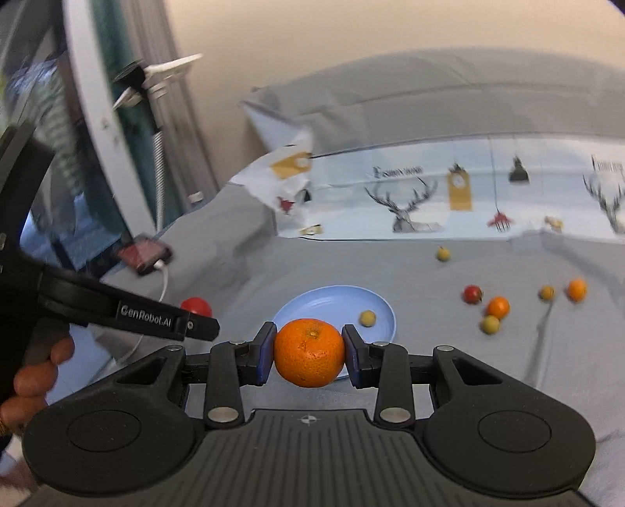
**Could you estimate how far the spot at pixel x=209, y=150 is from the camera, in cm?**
It's about 112.3 centimetres away.

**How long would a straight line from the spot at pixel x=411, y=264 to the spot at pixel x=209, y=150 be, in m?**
Roughly 0.973 metres in a straight line.

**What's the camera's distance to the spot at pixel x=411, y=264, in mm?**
Somewhere near 553 millimetres.

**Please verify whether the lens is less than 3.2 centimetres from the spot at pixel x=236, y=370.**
Nope

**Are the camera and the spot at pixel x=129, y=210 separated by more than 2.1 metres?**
Nope

